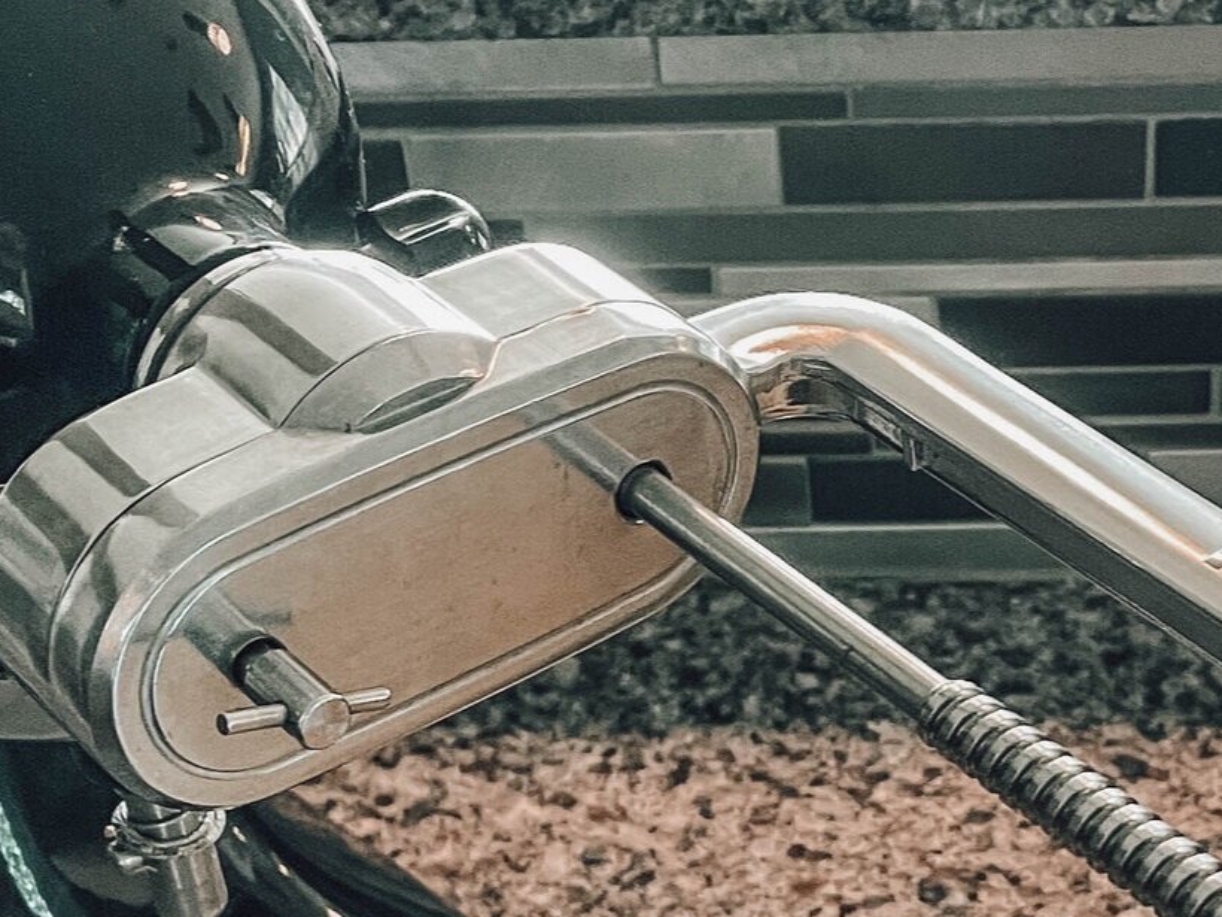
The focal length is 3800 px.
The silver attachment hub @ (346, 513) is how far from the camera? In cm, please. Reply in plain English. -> Close to 53.8cm.
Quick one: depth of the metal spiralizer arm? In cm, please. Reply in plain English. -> Estimated at 57.2cm.
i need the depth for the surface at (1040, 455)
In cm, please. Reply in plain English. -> Looks like 62.6cm.
